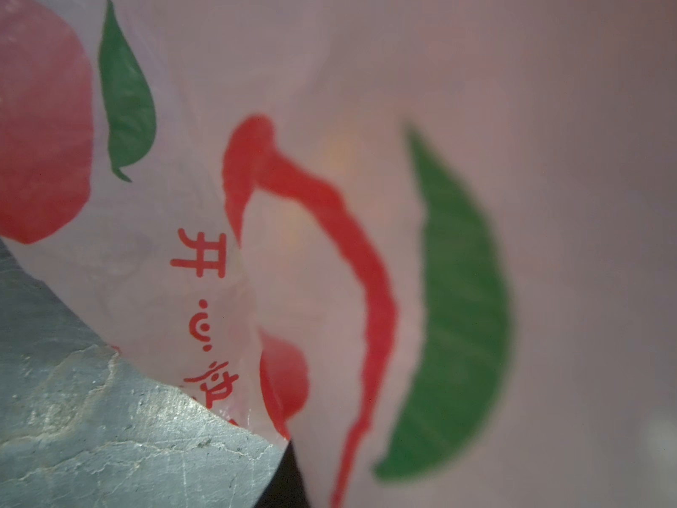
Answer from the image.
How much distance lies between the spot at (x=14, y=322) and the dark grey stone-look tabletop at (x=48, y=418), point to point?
roughly 4.1 cm
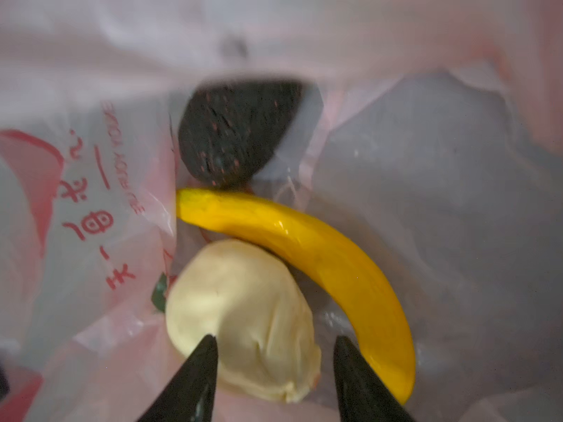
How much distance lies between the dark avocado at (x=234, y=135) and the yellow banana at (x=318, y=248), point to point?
roughly 7.6 cm
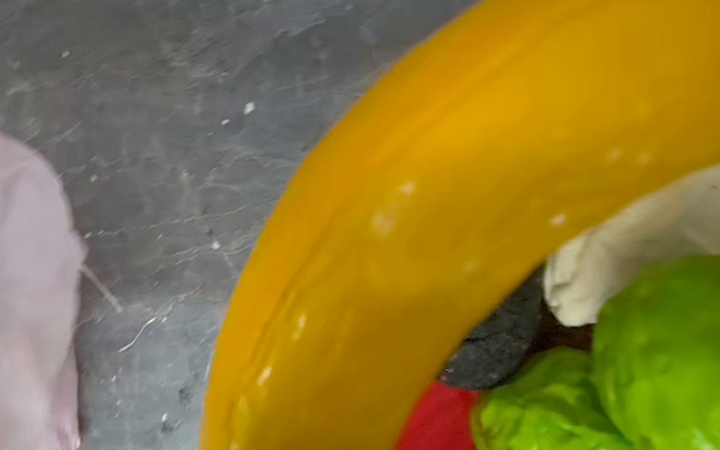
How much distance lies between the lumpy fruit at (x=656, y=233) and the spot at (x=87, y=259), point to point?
roughly 30.0 cm
